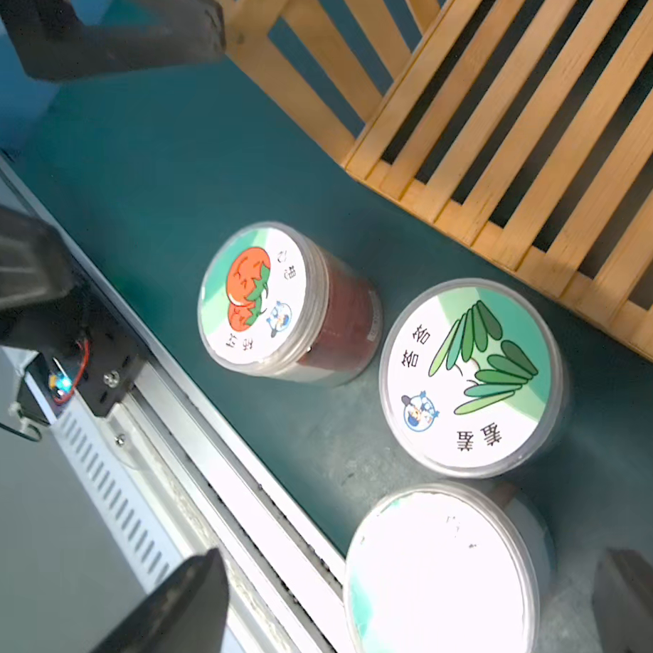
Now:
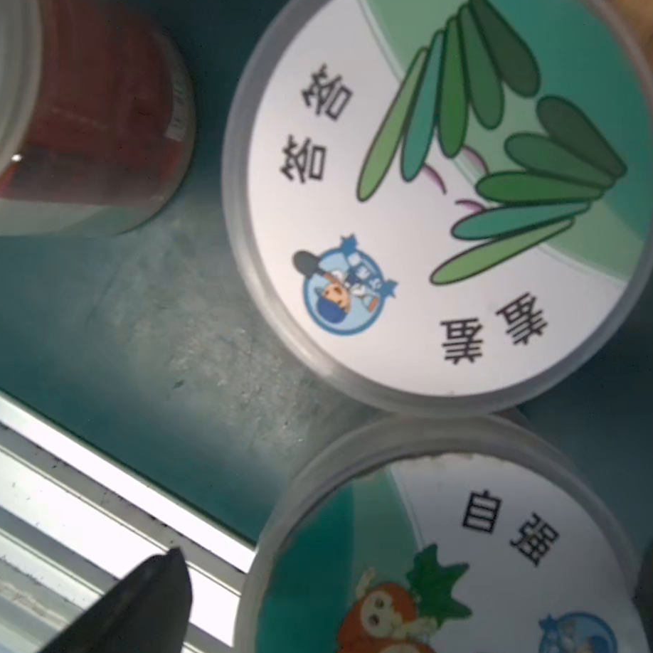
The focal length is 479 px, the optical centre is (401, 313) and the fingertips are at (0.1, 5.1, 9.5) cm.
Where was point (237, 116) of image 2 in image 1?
[389, 339]
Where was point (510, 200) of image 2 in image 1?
[488, 381]
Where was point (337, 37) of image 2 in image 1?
[427, 314]
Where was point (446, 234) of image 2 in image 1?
[461, 393]
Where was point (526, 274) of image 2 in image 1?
[493, 414]
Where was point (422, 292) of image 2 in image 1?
[450, 417]
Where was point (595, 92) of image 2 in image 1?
[525, 339]
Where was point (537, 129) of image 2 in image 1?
[500, 353]
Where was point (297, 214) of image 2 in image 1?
[405, 380]
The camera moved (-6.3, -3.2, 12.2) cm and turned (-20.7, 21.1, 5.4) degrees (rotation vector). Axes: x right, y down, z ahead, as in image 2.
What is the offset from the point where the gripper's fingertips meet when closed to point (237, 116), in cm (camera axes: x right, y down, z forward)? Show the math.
Match in image 1: (389, 339)
Lens distortion: small, but non-square pixels can throw off triangulation
Depth ≈ 9.3 cm
Right of the camera ≈ -3.2 cm
Down from the camera ≈ -3.6 cm
From the fingertips = (right, down, depth) - fingertips = (-3.2, -3.6, 9.3) - (0.1, 5.1, 9.5) = (-3.3, -8.7, -0.2) cm
Is that point where the fingertips would close? no
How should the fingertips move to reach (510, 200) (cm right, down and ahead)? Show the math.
Match in image 1: (488, 381)
Lens distortion: small
Without the rotation = (488, 381) rotated by (20.7, -21.1, -5.4) degrees = (305, 204)
Shift in x = 305 - 510 = -205 px
Pixels from centre = 305 - 401 = -96 px
Depth = (focal length · move right - pixels from centre · move ahead) / shift = (479 · (-6.3) - (-96) · 12.2) / (-205) = (-3017.7 - (-1171.2)) / (-205) = -1846.5 / (-205) = 9.0 cm
Right of the camera = (x - centre x) · depth / focal length = (510 - 401) · 9.0 / 479 = 2.0 cm
Down from the camera = (y - centre y) · depth / focal length = (200 - 313) · 9.0 / 479 = -2.1 cm
From the fingertips = (right, down, depth) - fingertips = (2.0, -2.1, 9.0) - (0.1, 5.1, 9.5) = (1.9, -7.2, -0.5) cm
Is that point where the fingertips would close? no
